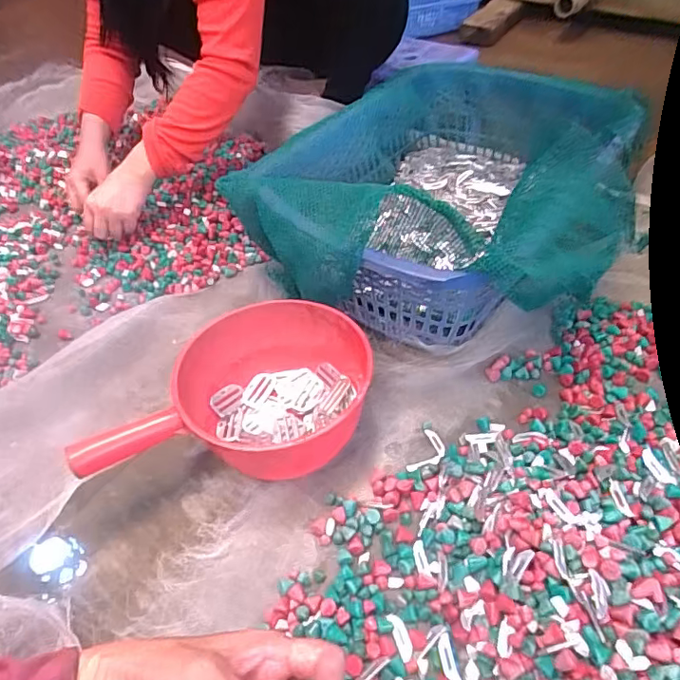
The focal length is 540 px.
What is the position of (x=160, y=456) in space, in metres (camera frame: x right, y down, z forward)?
(-0.190, 0.123, 0.568)

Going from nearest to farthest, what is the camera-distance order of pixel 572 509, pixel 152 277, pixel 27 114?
pixel 572 509
pixel 152 277
pixel 27 114

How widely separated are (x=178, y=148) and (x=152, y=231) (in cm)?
13.1

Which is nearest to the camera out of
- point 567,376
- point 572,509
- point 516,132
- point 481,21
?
point 572,509

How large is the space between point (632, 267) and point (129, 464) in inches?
25.80

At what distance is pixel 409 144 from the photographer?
33.79 inches

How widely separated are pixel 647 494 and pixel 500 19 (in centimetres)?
200.3

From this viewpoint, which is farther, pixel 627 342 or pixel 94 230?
pixel 94 230

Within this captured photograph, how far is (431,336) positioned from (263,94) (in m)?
0.548

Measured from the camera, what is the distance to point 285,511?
1.694ft

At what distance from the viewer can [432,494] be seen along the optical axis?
1.689 feet

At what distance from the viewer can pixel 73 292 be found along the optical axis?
75.8 cm

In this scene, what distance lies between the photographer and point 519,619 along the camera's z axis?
1.365 ft

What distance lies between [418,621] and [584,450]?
23.0cm

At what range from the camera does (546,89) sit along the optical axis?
2.736 ft

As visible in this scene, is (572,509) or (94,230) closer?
(572,509)

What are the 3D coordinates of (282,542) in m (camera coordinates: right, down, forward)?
(-0.053, 0.186, 0.493)

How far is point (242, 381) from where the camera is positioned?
632 mm

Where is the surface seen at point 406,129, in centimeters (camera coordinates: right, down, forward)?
(10.5, -33.6, 85.8)

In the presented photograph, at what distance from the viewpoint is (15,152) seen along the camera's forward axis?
3.300 ft

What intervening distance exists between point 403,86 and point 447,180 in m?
0.172

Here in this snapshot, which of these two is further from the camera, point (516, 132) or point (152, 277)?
point (516, 132)

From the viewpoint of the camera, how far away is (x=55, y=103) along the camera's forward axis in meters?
1.194
